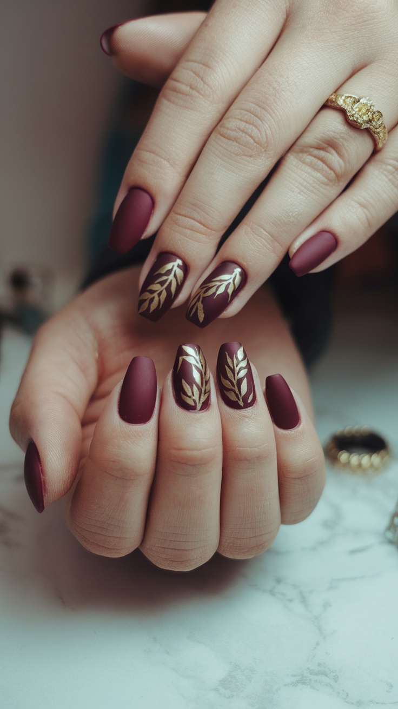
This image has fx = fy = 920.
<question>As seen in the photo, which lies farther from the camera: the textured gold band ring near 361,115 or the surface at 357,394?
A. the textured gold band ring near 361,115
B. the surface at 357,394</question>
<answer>B.</answer>
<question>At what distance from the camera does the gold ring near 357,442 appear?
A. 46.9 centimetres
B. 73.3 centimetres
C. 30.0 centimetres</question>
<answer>C.</answer>
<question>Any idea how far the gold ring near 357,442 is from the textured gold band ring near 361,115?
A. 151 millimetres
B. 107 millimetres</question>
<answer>B.</answer>
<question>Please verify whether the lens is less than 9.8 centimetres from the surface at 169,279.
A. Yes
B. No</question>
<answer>B.</answer>
